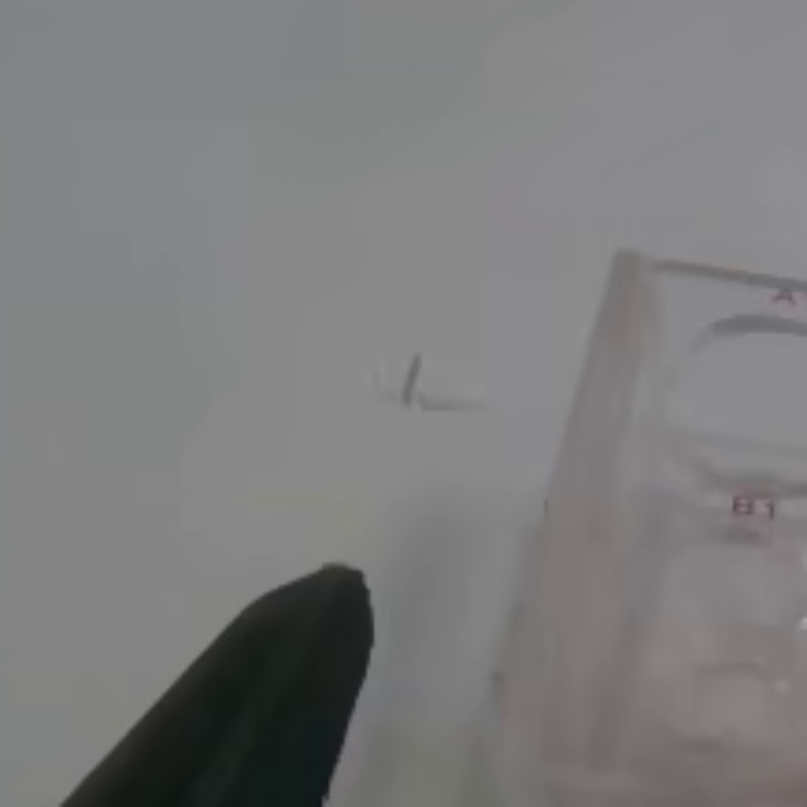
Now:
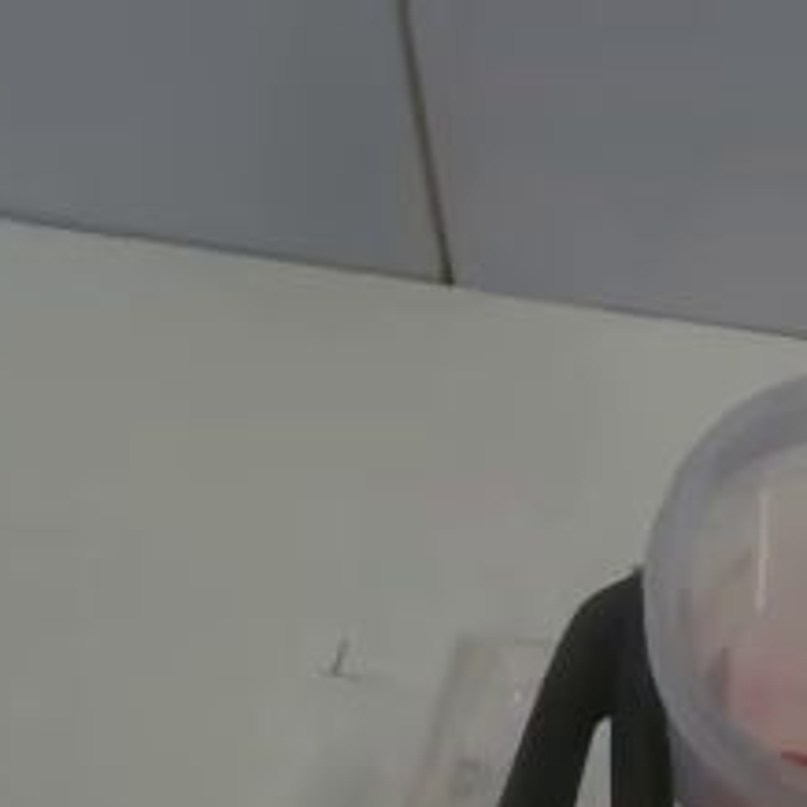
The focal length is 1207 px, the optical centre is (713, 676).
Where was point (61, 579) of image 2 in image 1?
[32, 283]
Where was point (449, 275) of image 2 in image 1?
out of view
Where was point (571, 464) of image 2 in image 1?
[698, 142]
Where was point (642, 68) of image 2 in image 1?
out of view
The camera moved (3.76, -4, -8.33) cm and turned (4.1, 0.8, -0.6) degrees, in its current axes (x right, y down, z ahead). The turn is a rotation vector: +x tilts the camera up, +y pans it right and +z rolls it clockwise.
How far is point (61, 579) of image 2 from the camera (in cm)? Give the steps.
Match in image 1: (32, 283)
Lens distortion: too large to triangulate
Depth ≈ 34.4 cm
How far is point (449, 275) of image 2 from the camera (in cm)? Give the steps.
Match in image 1: out of view, so can't triangulate
Depth ≈ 41.0 cm
